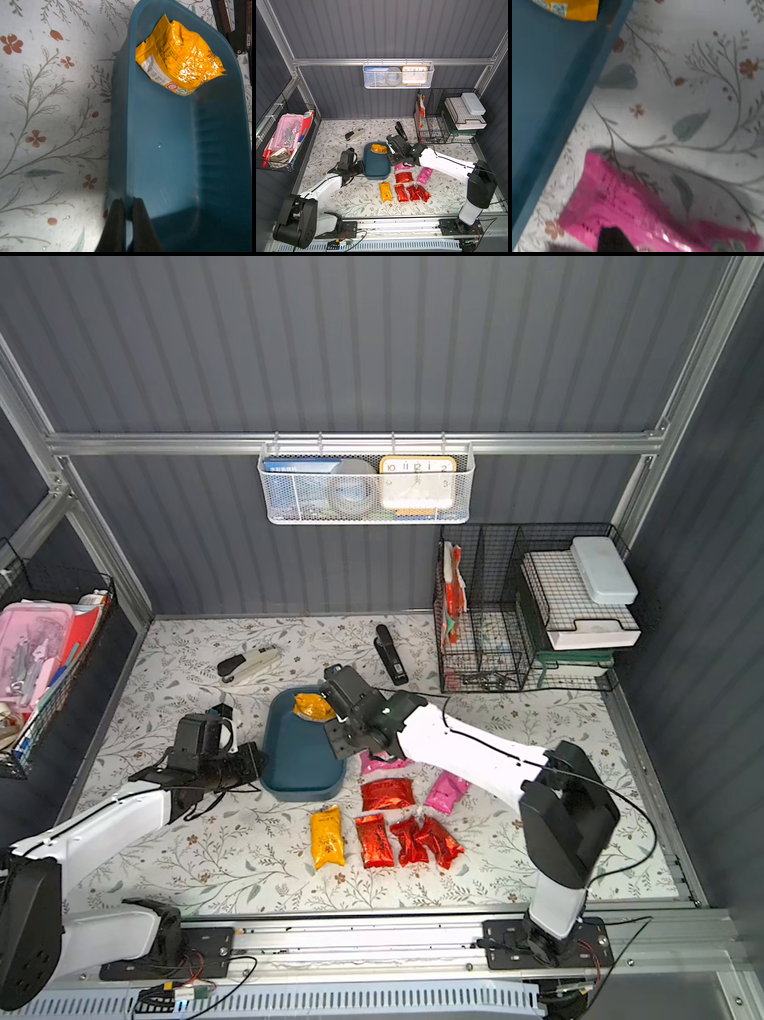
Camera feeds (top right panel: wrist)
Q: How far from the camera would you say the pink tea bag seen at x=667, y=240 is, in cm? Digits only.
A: 19.7
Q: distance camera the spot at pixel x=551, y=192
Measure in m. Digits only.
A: 0.228
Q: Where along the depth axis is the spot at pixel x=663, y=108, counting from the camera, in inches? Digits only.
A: 9.7
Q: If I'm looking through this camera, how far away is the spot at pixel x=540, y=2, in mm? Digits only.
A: 197
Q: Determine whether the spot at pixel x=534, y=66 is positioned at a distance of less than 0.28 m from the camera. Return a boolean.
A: True
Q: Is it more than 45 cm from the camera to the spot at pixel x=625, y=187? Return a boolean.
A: False
